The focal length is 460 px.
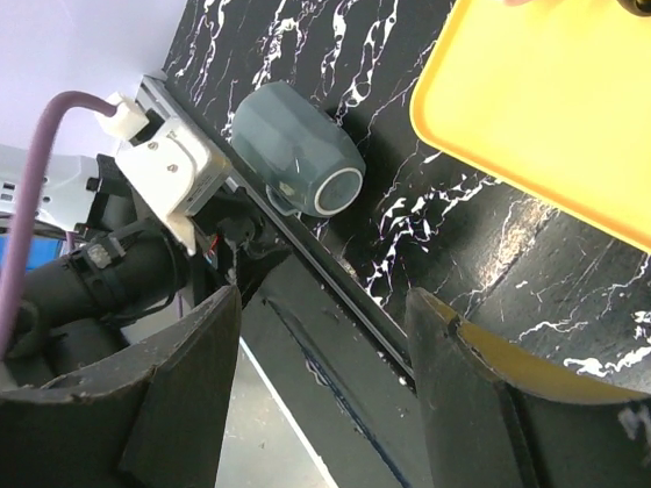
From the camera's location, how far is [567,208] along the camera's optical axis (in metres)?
0.27

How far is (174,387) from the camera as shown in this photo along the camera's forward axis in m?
0.09

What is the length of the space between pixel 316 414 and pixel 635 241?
0.953ft

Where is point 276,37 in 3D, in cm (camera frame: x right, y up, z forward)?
(-5.4, 22.7, 49.5)

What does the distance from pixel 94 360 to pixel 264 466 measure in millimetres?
283

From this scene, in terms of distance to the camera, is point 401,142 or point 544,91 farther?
point 401,142

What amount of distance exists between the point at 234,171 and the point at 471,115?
0.30 meters

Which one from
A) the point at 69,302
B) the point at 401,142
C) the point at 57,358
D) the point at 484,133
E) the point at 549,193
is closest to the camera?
the point at 57,358

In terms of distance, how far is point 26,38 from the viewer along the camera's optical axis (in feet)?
1.94

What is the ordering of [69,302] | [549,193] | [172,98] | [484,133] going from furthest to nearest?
[172,98] → [484,133] → [549,193] → [69,302]

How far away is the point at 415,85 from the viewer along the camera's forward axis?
1.204 ft

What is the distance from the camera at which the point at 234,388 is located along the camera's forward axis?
1.655 feet

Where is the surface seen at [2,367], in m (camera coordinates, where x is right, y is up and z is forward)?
(-0.159, -0.061, 0.224)

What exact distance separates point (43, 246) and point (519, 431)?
828 mm

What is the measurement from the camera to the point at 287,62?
47.9cm

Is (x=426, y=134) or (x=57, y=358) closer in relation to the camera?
(x=57, y=358)

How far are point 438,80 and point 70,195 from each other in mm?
337

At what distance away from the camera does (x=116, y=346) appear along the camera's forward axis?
25.2 centimetres

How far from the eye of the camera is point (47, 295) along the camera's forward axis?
259 mm

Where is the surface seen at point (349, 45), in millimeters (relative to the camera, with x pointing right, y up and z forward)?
(22, 185, 420)

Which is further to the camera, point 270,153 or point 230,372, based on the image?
point 270,153

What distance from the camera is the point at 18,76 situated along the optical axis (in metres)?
0.61

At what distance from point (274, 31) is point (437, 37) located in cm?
21.6
